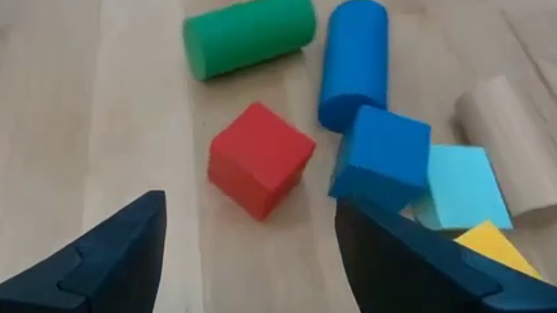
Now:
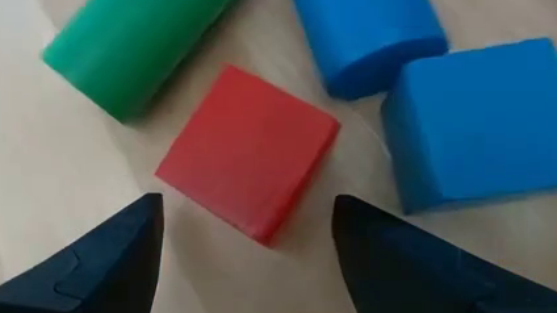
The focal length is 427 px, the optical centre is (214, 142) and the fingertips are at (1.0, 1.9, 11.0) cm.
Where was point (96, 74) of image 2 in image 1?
[203, 42]
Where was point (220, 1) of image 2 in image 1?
[278, 49]
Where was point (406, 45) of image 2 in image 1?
[367, 99]
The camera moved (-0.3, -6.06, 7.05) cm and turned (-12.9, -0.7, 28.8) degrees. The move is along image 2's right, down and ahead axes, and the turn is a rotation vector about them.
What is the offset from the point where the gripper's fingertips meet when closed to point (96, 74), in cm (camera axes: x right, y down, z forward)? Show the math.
Match in image 1: (203, 42)
Lens distortion: small
With the camera's turn undone = (203, 42) rotated by (12.9, 0.7, -28.8) degrees = (132, -44)
Disparity in y = -44 - 74 = -118 px
Pixels from centre = -44 - 142 = -186 px
Depth = (focal length * move down - pixels from centre * move ahead) / disparity = (427 * (-6.06) - (-186) * 7.05) / (-118) = (-2587.62 - (-1311.3)) / (-118) = -1276.32 / (-118) = 10.8 cm
Right of the camera = (x - centre x) * depth / focal length = (96 - 214) * 10.8 / 427 = -3.0 cm
Down from the camera = (y - centre y) * depth / focal length = (74 - 142) * 10.8 / 427 = -1.7 cm
Offset = (right, down, depth) - fingertips = (-3.0, -1.7, 10.8) - (1.0, 1.9, 11.0) = (-4.0, -3.6, -0.2) cm
If I closed now, would that point be between the fingertips? no
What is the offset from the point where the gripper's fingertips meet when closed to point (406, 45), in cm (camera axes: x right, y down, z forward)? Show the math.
Match in image 1: (367, 99)
Lens distortion: small
With the camera's turn undone = (367, 99) rotated by (12.9, 0.7, -28.8) degrees = (316, -75)
Disparity in y = -75 - 45 = -120 px
Pixels from centre = -75 - 142 = -217 px
Depth = (focal length * move down - pixels from centre * move ahead) / disparity = (427 * (-6.06) - (-217) * 7.05) / (-120) = (-2587.62 - (-1529.85)) / (-120) = -1057.77 / (-120) = 8.8 cm
Right of the camera = (x - centre x) * depth / focal length = (406 - 214) * 8.8 / 427 = 4.0 cm
Down from the camera = (y - centre y) * depth / focal length = (45 - 142) * 8.8 / 427 = -2.0 cm
Offset = (right, down, depth) - fingertips = (4.0, -2.0, 8.8) - (1.0, 1.9, 11.0) = (3.0, -3.9, -2.2) cm
If I closed now, would that point be between the fingertips? no
